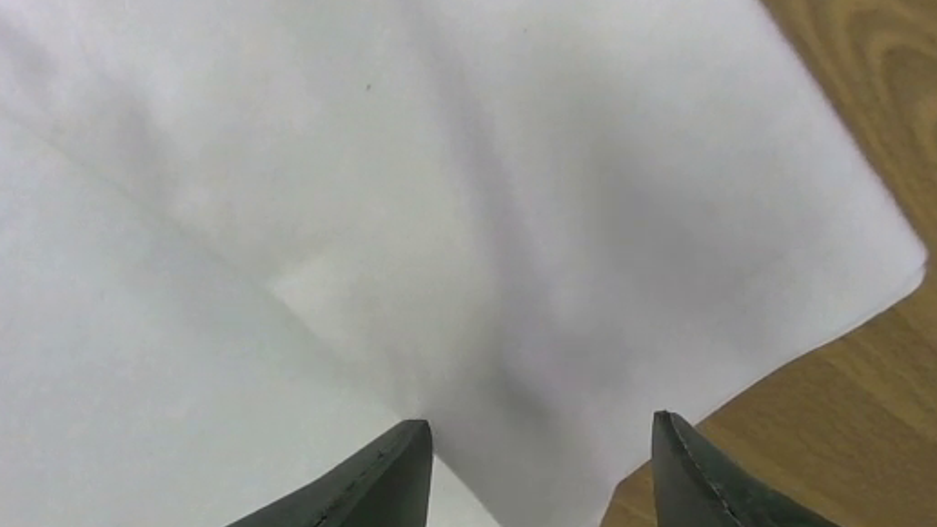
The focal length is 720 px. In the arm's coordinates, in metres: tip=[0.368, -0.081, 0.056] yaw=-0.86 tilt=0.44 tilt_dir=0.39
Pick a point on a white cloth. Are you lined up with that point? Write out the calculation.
White cloth: pixel (485, 168)
Spot straight below the gripper: (525, 365)
Gap right in the picture ≈ -0.007 m
Gap up in the picture ≈ 0.048 m
Picture right, in the arm's axes = (cos(yaw), sin(yaw)) = (cos(-0.86), sin(-0.86)) = (0.652, -0.758)
Picture up, in the arm's axes = (-sin(yaw), cos(yaw)) = (0.758, 0.652)
Move = gap right × picture right + gap up × picture up = -0.007 × (0.652, -0.758) + 0.048 × (0.758, 0.652) = (0.032, 0.037) m
Goal = tip + move = (0.368, -0.081) + (0.032, 0.037) = (0.400, -0.044) m
Distance to move = √(0.032² + 0.037²) = 0.049 m
Lined up (within 0.02 m)? 0.049 ≥ 0.02, so no
